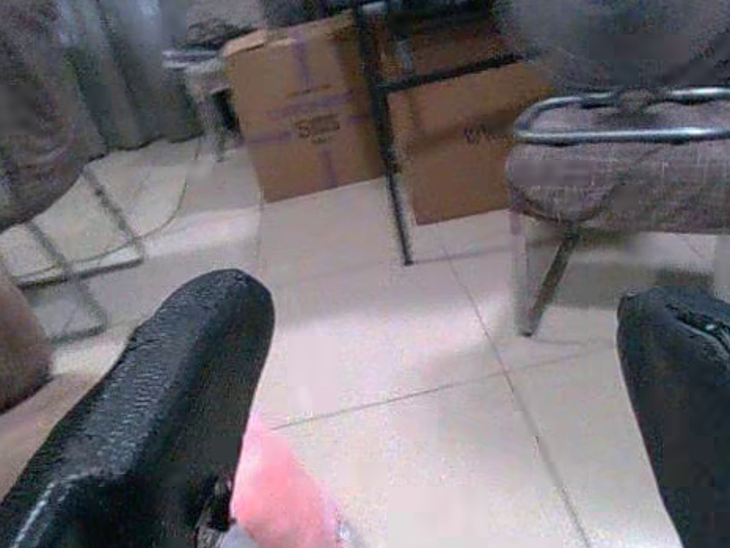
Question: i need the depth for the spot at <550, 302>
[mm] Leave out the unit.
Answer: 1394

Question: i need the depth for the spot at <660, 3>
[mm] Leave out the unit.
Answer: 967

Question: i need the depth for the spot at <179, 421>
[mm] Leave out the unit.
Answer: 65

Question: i need the depth for the spot at <543, 8>
[mm] Leave out the unit.
Answer: 1064

Question: i need the depth for the spot at <517, 186>
[mm] Leave out the unit.
Answer: 1113

Question: i need the depth for the spot at <693, 30>
[mm] Leave out the unit.
Answer: 995

